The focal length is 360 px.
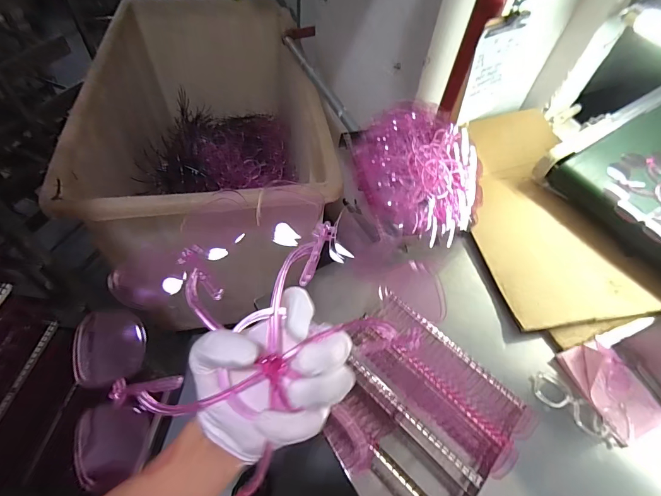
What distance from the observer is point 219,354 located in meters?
0.253

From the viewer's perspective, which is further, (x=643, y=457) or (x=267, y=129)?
(x=267, y=129)

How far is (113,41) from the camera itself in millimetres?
1287

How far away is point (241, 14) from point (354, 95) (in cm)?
93.5

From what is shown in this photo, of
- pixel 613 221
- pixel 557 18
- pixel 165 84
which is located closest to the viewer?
pixel 613 221

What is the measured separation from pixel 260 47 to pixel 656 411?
1.959 m

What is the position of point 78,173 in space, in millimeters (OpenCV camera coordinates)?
(-655, -193, 926)

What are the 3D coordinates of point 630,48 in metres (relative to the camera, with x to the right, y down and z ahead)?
(0.813, -0.541, 0.978)

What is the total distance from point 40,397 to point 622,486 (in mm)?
1112

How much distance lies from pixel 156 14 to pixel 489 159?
1.483 m

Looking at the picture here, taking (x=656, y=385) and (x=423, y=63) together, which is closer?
(x=656, y=385)

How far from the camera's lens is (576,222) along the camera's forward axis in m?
0.916

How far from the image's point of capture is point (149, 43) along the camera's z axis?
157.2 cm

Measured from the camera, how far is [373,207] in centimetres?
80.1

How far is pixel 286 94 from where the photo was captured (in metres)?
1.687

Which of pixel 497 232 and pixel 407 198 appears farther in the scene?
pixel 497 232

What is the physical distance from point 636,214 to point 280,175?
3.925ft

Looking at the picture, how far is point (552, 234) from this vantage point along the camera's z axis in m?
0.890

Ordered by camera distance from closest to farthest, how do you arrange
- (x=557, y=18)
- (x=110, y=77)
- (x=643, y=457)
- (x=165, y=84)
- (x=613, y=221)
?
(x=643, y=457), (x=613, y=221), (x=557, y=18), (x=110, y=77), (x=165, y=84)

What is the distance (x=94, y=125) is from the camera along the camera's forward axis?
3.508ft

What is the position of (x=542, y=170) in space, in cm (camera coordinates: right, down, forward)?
(55.3, -20.3, 94.0)

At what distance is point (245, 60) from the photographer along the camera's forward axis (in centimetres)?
179.9

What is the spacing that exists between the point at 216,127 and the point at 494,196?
1.112 metres
